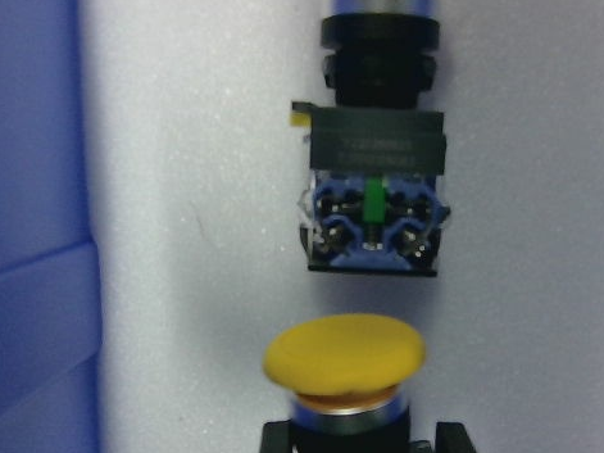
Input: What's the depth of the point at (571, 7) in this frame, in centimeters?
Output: approximately 16.4 centimeters
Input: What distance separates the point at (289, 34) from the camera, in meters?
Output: approximately 0.169 meters
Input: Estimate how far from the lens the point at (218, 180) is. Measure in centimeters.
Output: approximately 17.5 centimeters
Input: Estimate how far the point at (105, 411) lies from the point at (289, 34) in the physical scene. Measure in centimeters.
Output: approximately 12.5 centimeters
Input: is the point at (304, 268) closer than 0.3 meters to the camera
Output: yep
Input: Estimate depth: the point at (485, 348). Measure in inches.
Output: approximately 6.9 inches
